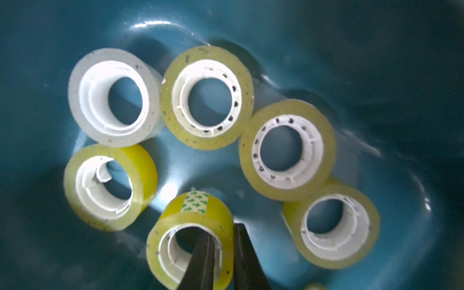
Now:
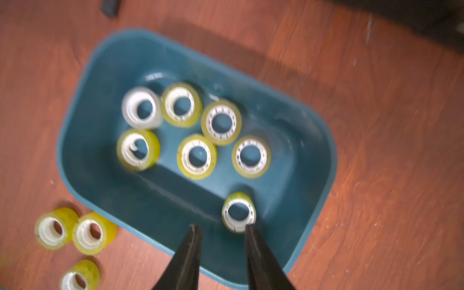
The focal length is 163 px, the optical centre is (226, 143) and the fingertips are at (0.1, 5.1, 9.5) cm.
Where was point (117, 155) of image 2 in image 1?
[66, 196]
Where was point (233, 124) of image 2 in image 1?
[308, 156]
